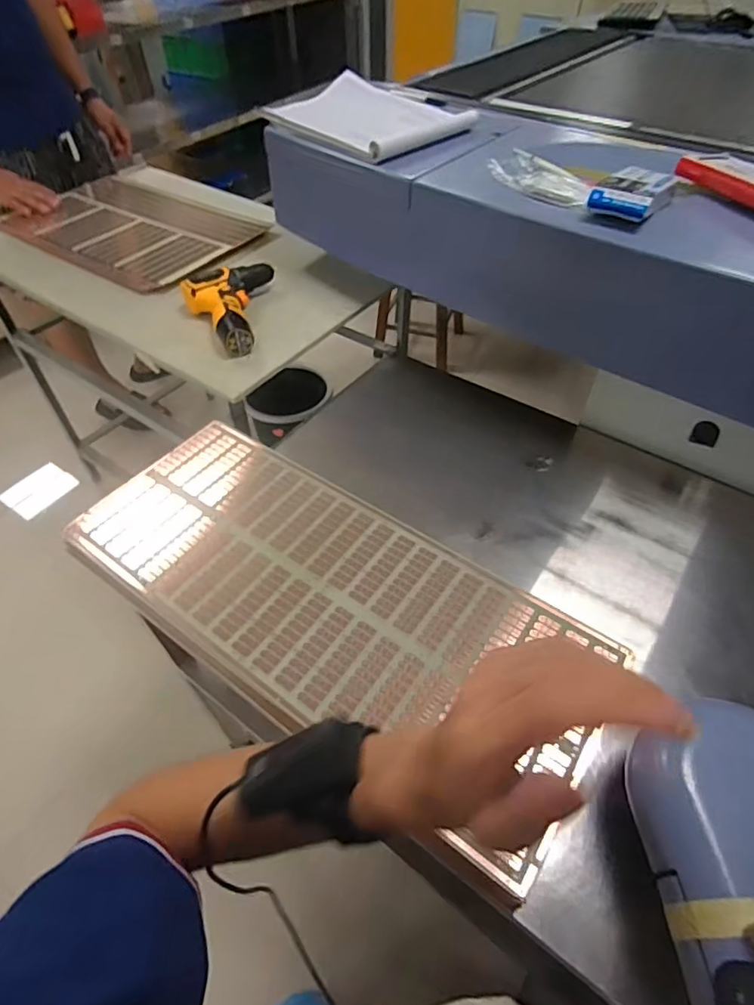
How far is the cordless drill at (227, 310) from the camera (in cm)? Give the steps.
Endpoints: (229, 267), (230, 358)
Physical size: about 14.9 cm
Apparent size = sqrt((230 - 229)^2 + (358 - 267)^2) = 91 px
Focal length: about 540 px
Depth = focal length * physical size / apparent size = 540 * 14.9 / 91 = 88.4 cm
